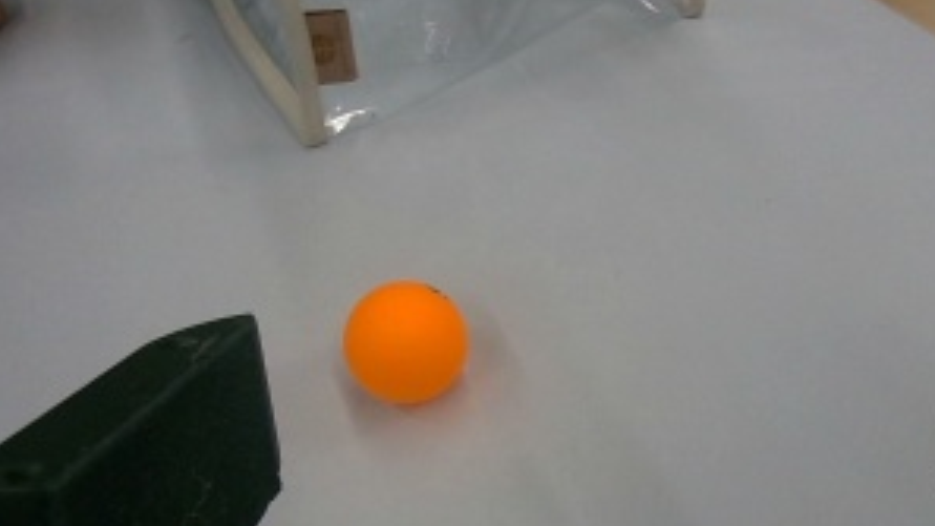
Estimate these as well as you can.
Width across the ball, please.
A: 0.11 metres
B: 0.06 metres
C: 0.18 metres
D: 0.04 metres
D
